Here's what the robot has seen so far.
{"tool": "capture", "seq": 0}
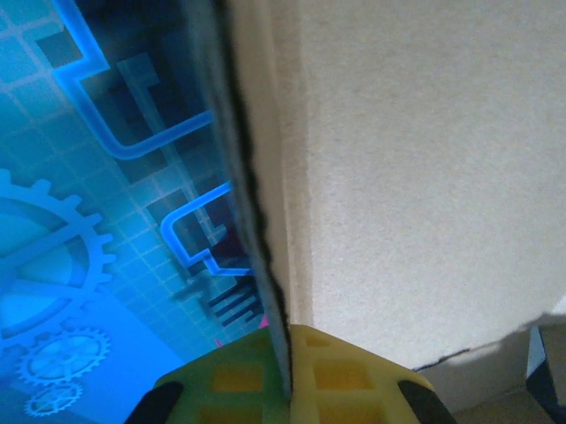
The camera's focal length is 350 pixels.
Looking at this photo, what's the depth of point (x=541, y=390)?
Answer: Roughly 17.8 centimetres
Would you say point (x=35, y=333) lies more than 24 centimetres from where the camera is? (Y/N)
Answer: Y
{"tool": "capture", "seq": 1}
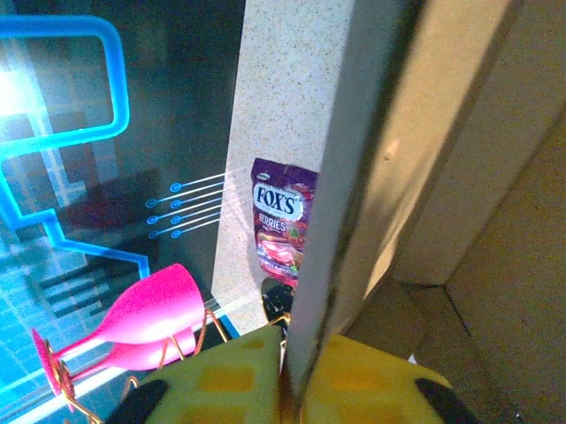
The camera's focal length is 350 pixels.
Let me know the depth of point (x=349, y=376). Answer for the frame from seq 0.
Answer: Roughly 7.2 centimetres
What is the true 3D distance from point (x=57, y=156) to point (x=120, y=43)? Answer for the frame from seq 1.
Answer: Roughly 14.4 centimetres
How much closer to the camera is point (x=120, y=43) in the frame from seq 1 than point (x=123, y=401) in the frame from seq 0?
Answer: 34.0 centimetres
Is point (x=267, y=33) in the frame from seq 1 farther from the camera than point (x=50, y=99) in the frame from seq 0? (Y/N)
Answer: Y
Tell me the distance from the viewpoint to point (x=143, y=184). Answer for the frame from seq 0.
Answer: Roughly 43.9 centimetres
